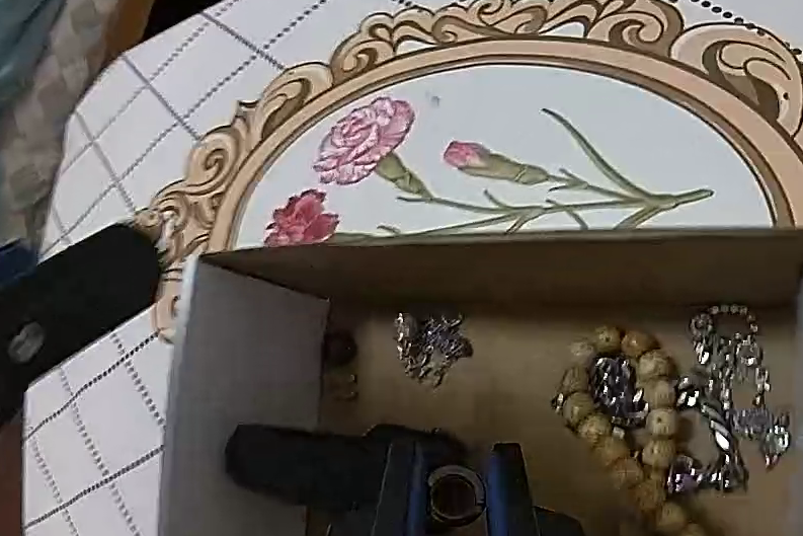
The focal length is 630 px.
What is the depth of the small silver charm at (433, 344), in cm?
21.6
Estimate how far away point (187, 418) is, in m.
0.178
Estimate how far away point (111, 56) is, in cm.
53.5
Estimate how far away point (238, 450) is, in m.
0.180
